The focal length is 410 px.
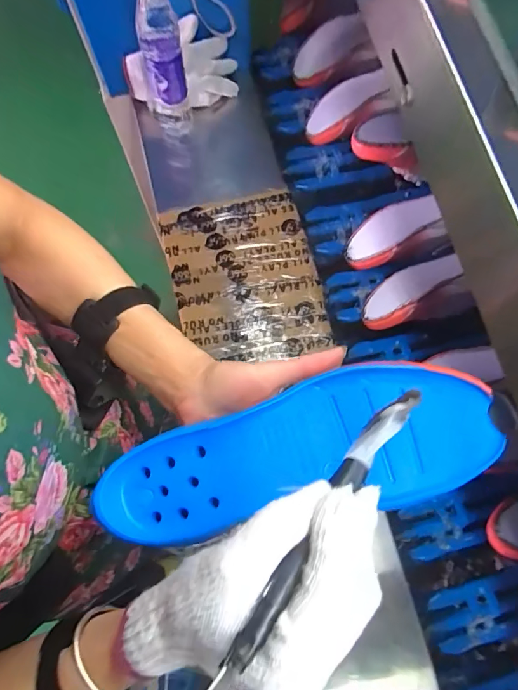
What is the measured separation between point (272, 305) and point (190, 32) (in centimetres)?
48.8

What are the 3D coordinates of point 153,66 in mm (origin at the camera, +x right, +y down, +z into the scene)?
(-164, -423, 739)

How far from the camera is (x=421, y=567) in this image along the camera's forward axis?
1.010m

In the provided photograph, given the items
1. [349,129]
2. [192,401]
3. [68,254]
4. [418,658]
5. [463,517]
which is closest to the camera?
[192,401]

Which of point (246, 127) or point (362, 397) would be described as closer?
point (362, 397)

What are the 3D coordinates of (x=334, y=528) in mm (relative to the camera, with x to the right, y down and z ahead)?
(35, 84, 171)

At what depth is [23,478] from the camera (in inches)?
8.39

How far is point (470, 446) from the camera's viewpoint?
25.0 centimetres

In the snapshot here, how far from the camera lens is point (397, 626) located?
51.3 cm

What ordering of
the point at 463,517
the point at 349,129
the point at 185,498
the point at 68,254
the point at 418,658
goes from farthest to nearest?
the point at 349,129 > the point at 463,517 > the point at 418,658 > the point at 68,254 > the point at 185,498

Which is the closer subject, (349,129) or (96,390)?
(96,390)

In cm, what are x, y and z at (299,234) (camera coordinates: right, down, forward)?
(7.2, -18.0, 74.9)

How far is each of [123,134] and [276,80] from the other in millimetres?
332

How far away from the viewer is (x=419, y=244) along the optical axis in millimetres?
730

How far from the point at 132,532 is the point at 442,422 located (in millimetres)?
221

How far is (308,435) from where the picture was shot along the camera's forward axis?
281mm

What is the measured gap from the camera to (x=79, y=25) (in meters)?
0.803

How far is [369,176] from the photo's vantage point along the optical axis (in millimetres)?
847

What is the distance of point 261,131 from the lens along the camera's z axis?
0.892m

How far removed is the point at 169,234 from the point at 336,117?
38.7cm

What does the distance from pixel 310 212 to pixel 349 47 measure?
0.326 metres

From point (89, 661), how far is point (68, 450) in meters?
0.134

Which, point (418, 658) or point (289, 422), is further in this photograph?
point (418, 658)
